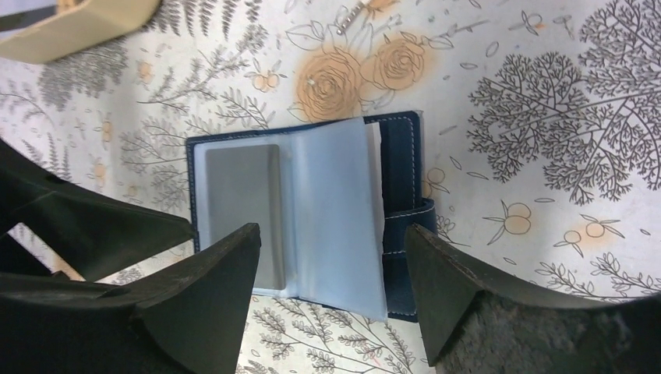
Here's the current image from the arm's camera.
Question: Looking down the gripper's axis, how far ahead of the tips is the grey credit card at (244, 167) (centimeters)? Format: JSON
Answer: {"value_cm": 5.7}

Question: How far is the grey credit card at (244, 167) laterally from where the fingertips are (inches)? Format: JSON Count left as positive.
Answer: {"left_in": 2.1}

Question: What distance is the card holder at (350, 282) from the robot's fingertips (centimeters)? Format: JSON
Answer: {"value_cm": 3.9}

